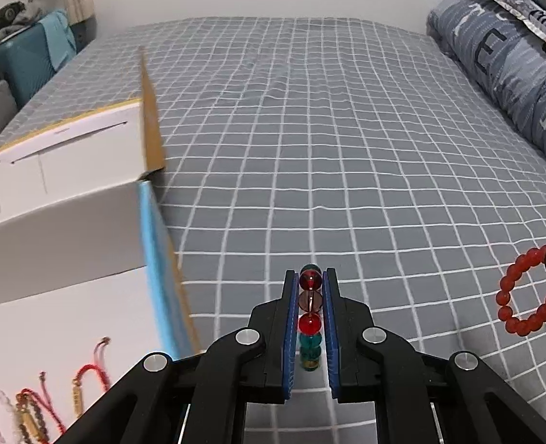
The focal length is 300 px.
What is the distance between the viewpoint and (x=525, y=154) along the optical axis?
48.9 cm

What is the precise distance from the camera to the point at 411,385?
0.05m

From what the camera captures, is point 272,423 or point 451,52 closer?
point 272,423

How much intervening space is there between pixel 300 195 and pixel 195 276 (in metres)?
0.17

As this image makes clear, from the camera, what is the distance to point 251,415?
216mm

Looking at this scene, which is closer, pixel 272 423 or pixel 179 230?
pixel 272 423

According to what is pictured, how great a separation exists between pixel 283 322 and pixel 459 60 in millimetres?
1139

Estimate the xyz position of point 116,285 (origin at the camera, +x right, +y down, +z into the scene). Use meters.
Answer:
(-0.176, 0.071, 0.293)

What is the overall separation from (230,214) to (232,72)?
509 mm

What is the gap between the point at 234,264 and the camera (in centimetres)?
31.7

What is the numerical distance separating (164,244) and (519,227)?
478 mm

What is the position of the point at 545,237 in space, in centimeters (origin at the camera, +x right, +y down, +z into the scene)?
(42.3, 3.0, 31.6)

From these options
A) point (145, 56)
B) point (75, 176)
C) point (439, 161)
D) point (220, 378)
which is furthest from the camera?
point (145, 56)

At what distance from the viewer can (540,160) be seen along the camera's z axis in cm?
47.4

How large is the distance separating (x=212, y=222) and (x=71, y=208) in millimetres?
175

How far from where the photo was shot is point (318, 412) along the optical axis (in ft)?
0.70

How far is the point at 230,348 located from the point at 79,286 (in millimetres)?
308

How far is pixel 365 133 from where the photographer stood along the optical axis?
512mm

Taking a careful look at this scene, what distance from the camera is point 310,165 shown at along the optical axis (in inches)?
17.29

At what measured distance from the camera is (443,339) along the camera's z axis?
249 mm

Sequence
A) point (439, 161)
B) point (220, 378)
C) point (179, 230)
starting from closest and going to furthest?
point (220, 378)
point (179, 230)
point (439, 161)

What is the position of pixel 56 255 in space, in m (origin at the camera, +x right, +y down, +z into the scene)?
(-0.229, 0.037, 0.249)

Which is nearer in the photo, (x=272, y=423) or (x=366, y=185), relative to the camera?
(x=272, y=423)
